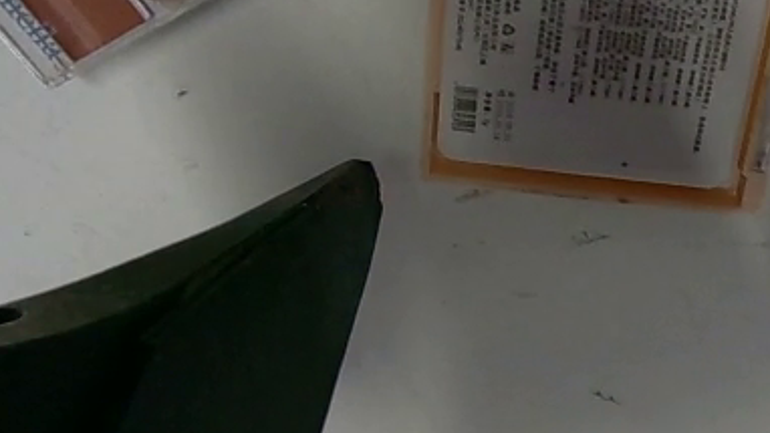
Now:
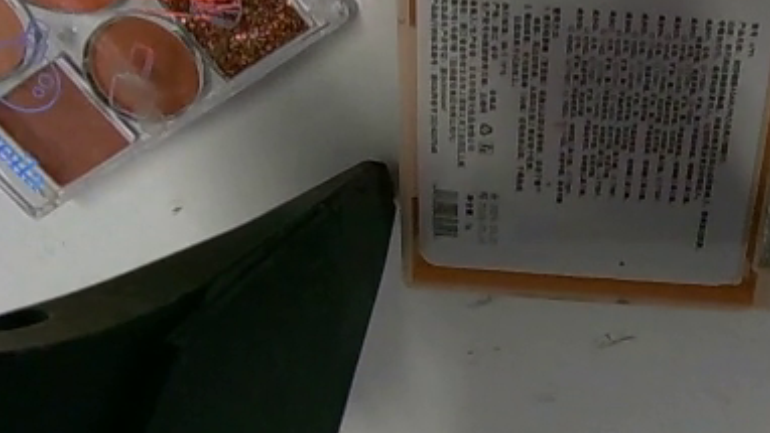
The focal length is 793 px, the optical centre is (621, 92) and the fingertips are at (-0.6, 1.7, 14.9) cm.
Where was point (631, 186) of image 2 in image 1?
[638, 89]
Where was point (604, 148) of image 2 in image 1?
[615, 52]
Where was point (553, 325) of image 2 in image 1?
[536, 220]
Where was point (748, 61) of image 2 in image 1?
out of view
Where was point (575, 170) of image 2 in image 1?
[588, 72]
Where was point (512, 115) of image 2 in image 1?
[534, 17]
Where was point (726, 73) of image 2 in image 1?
out of view
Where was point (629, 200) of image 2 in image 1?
[635, 103]
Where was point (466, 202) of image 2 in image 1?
[485, 99]
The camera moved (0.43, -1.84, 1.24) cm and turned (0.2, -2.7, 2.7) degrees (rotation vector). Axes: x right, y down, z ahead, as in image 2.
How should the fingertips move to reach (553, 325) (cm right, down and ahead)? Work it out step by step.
In image 1: (536, 220)
Lens distortion: small
With the camera's turn undone = (536, 220) rotated by (-0.2, 2.7, -2.7) degrees = (580, 225)
Shift in y = 225 − 325 = -100 px
Pixels from centre = 225 − 92 = 133 px
Depth = (focal length × move down − pixels from centre × move ahead) ÷ shift = (793 × (-1.84) − 133 × 1.24) ÷ (-100) = (-1459.12 − 164.92) ÷ (-100) = -1624.04 ÷ (-100) = 16.2 cm
Right of the camera = (x − centre x) × depth ÷ focal length = (553 − 621) × 16.2 ÷ 793 = -1.4 cm
Down from the camera = (y − centre y) × depth ÷ focal length = (325 − 92) × 16.2 ÷ 793 = 4.8 cm
Offset = (right, down, depth) − fingertips = (-1.4, 4.8, 16.2) − (-0.6, 1.7, 14.9) = (-0.8, 3.1, 1.3) cm
Would closing now pinch that exact spot? no
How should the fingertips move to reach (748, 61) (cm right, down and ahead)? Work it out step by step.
In image 1: out of view, so can't triangulate
Depth by eye ≈ 13.3 cm
Right of the camera = (x − centre x) × depth ÷ focal length = (748 − 621) × 13.3 ÷ 793 = 2.1 cm
Down from the camera = (y − centre y) × depth ÷ focal length = (61 − 92) × 13.3 ÷ 793 = -0.5 cm
Offset = (right, down, depth) − fingertips = (2.1, -0.5, 13.3) − (-0.6, 1.7, 14.9) = (2.7, -2.2, -1.6) cm
Would closing now pinch that exact spot? no
